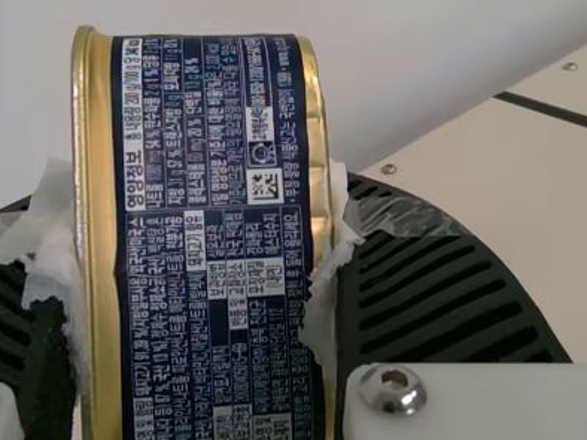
- For this image, is the camera closer to the point at (18,366) or not, when compared with the can @ (216,261)?
A. No B. Yes
- B. Yes
- Please tell me the depth of the point at (292,412) as seen from the camera.
A. 10.6cm B. 17.0cm C. 6.6cm
- A. 10.6cm
- Does the camera see the point at (502,30) at a greater distance than the point at (201,105)?
A. No B. Yes
- B. Yes
- Checking: how far is the point at (279,378) from my camera right now?
A. 10.5cm B. 5.6cm
- A. 10.5cm
